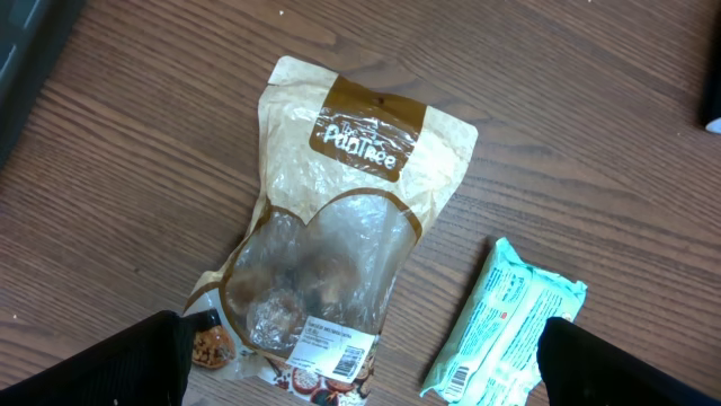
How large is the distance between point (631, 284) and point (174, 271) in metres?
0.353

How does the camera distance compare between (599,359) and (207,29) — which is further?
(207,29)

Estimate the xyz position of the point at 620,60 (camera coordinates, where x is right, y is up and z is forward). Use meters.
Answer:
(0.205, 0.114, 0.288)

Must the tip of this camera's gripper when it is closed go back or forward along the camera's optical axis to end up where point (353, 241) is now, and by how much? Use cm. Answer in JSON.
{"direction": "forward", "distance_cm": 15.2}

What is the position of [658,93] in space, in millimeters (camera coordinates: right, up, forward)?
(238, 89, 290)

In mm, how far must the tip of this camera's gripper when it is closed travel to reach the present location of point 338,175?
163

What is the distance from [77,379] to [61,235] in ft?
0.835

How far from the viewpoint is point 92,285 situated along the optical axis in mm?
258

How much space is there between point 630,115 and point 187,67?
34.2cm

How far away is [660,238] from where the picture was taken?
29.2 cm

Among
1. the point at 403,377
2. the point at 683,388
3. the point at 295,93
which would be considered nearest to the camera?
the point at 683,388

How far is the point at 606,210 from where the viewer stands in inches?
11.35

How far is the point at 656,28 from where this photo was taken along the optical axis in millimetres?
290

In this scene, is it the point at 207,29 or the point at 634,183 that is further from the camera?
the point at 634,183

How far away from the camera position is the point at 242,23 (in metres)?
0.265

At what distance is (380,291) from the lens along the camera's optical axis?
25.0 centimetres

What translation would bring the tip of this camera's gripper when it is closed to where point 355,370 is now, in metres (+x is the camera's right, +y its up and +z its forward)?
(-0.003, -0.078, 0.149)

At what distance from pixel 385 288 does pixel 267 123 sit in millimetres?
137

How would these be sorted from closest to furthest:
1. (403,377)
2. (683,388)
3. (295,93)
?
(683,388), (295,93), (403,377)

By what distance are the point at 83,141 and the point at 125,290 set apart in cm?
11.0

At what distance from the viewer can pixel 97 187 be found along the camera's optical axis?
25.7 centimetres

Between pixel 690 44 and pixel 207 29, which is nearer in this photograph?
pixel 207 29

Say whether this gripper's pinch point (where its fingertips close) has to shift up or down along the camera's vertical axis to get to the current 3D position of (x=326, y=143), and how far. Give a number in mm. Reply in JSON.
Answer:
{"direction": "up", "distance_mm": 74}

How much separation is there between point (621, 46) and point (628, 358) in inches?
12.13

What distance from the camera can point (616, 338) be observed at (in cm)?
29.0

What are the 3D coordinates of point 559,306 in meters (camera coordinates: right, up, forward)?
(0.141, -0.073, 0.259)

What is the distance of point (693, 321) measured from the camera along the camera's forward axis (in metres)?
0.295
